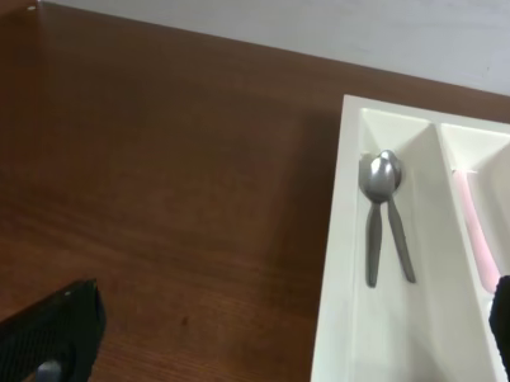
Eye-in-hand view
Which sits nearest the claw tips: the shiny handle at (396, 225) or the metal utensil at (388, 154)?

The shiny handle.

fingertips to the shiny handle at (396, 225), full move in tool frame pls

Right by 8.0 cm, then down by 13.4 cm, then forward by 21.4 cm.

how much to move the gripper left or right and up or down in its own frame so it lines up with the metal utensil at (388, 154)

Right by 8.7 cm, then down by 10.9 cm.

